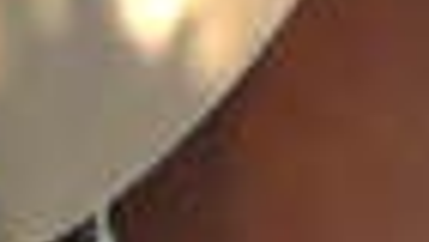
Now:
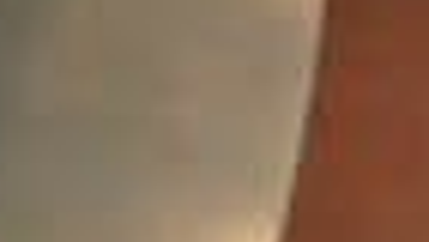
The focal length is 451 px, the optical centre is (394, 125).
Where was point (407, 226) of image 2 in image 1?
[358, 236]
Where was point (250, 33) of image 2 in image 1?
out of view
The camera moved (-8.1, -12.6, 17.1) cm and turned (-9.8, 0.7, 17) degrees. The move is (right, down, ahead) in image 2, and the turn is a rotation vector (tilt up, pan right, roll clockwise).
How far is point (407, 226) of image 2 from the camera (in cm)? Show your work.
Same point in image 1: (358, 236)
Lens distortion: small
With the camera's turn undone = (358, 236) rotated by (9.8, -0.7, -17) degrees = (376, 164)
Disparity in y = 164 − 226 = -62 px
Pixels from centre = 164 − 125 = 39 px
Depth = (focal length × move down − pixels from centre × move ahead) ÷ disparity = (451 × (-12.6) − 39 × 17.1) ÷ (-62) = (-5682.6 − 666.9) ÷ (-62) = -6349.5 ÷ (-62) = 102.4 cm
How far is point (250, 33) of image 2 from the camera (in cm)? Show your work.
Same point in image 1: out of view, so can't triangulate
Estimated depth ≈ 13.3 cm
